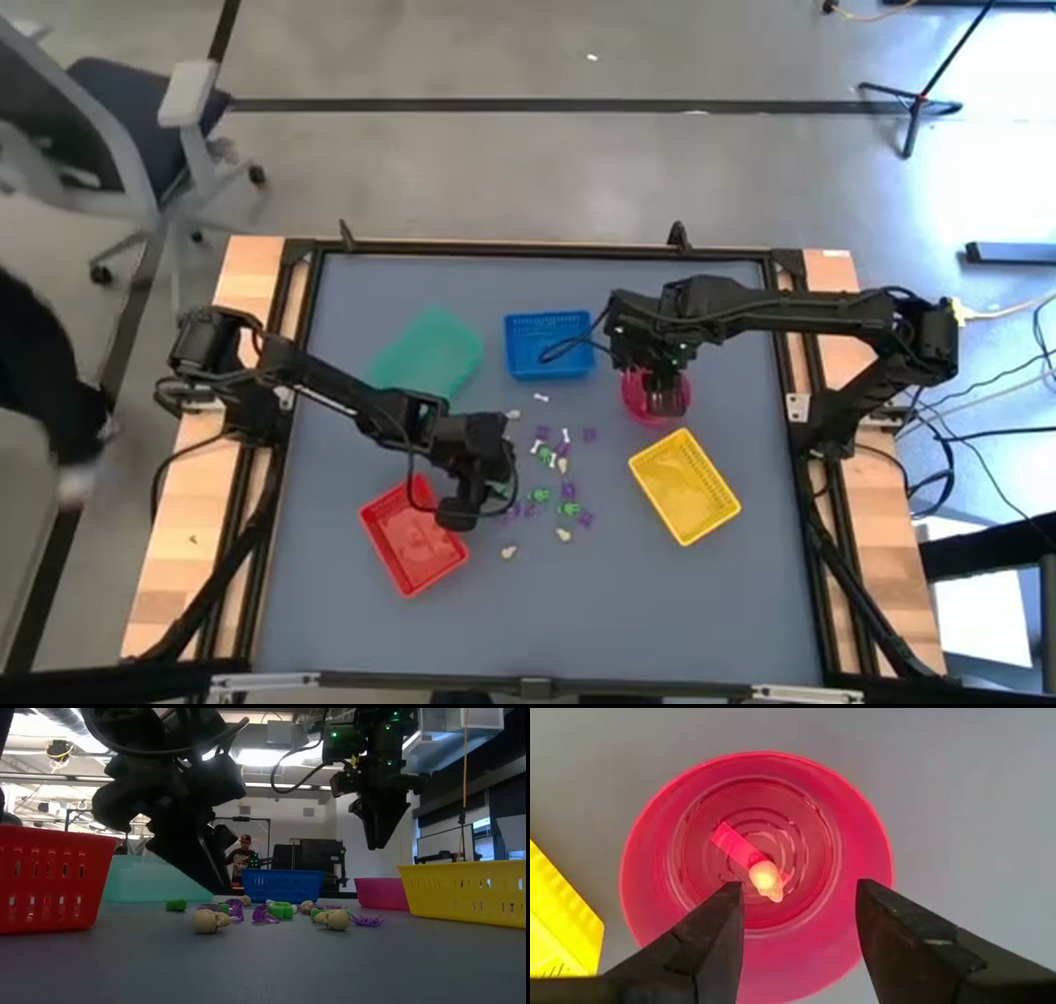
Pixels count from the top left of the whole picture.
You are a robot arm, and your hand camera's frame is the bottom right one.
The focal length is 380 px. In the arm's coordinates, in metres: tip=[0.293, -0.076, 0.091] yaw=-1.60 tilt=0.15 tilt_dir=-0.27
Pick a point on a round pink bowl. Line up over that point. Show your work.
Round pink bowl: at (794, 955)
Where the gripper would land: (775, 834)
Offset right in the image ≈ 0.010 m
Offset up in the image ≈ -0.062 m
Image right, in the arm's axes = (cos(yaw), sin(yaw)) = (cos(-1.60), sin(-1.60)) = (-0.029, -1.000)
Image up, in the arm's axes = (-sin(yaw), cos(yaw)) = (1.000, -0.029)
Move = offset right × image right + offset up × image up = 0.010 × (-0.029, -1.000) + (-0.062) × (1.000, -0.029) = (-0.062, -0.008) m
Target = tip + move = (0.293, -0.076) + (-0.062, -0.008) = (0.231, -0.084) m
Length of the move = √((-0.062)² + (-0.008)²) = 0.063 m
Already lined up (within 0.02 m)? 0.063 ≥ 0.02, so no
